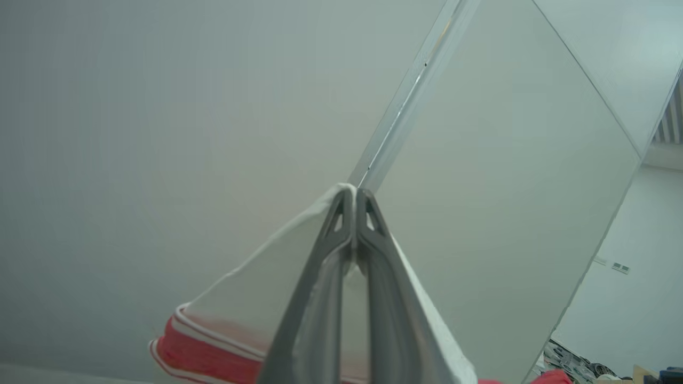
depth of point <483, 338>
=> 31.7 inches
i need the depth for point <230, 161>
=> 17.6 inches
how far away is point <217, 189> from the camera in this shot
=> 17.6 inches
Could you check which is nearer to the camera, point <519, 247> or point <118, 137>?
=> point <118, 137>
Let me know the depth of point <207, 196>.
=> 17.5 inches
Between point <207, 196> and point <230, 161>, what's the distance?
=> 2.8 inches
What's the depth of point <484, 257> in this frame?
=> 28.3 inches
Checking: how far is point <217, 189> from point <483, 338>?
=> 35.1 inches
